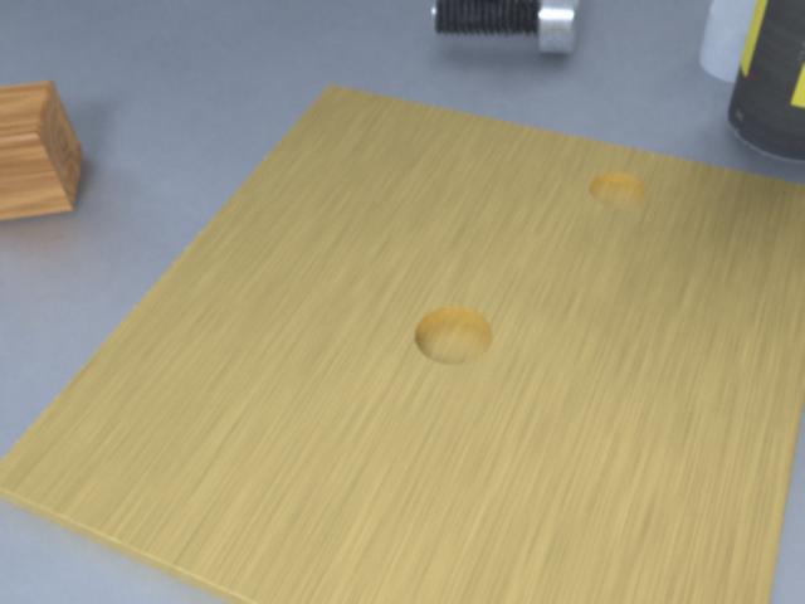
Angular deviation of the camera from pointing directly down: 43 degrees
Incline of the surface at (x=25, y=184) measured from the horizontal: 90 degrees
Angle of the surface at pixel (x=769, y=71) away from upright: 0 degrees
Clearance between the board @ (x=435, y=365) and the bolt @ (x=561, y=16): 2 in
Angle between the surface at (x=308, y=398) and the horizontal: 0 degrees
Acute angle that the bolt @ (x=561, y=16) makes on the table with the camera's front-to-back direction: 76 degrees
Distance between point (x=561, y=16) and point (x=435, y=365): 7 in
